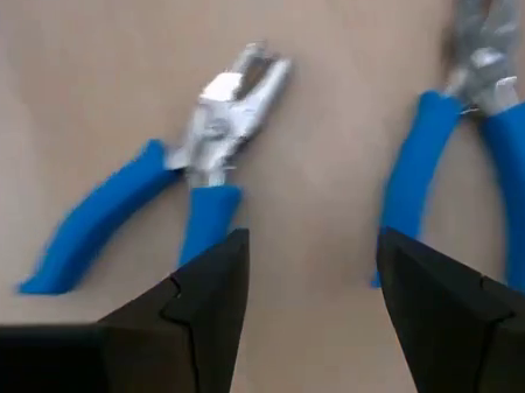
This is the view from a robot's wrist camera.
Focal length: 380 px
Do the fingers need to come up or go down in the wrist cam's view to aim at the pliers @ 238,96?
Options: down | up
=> up
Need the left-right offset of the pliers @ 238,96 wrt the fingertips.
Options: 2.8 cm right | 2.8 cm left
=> 2.8 cm left
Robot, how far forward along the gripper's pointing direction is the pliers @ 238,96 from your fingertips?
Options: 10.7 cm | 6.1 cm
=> 6.1 cm
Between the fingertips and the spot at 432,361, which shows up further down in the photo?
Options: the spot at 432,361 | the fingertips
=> the spot at 432,361
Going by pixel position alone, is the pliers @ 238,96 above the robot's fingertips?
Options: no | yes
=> yes
